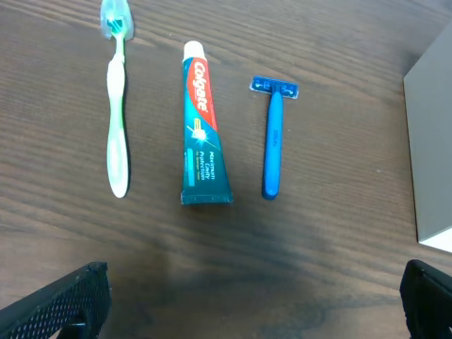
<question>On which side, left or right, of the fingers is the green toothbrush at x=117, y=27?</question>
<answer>left</answer>
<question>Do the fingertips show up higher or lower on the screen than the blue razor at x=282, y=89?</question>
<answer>Lower</answer>
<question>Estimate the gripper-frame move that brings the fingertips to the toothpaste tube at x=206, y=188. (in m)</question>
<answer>0.028 left, 0.028 down and 0.107 forward</answer>
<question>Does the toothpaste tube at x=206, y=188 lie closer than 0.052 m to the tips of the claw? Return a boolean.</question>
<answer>False</answer>
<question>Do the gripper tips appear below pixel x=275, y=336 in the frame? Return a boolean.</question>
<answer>False</answer>
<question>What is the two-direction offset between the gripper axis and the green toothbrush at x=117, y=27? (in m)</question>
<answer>0.114 left and 0.068 up</answer>
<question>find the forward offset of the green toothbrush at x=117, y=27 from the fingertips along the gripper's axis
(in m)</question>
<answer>0.217</answer>
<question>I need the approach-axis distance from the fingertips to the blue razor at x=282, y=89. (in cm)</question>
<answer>20.1</answer>
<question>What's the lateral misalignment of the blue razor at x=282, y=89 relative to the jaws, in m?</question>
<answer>0.029 right</answer>
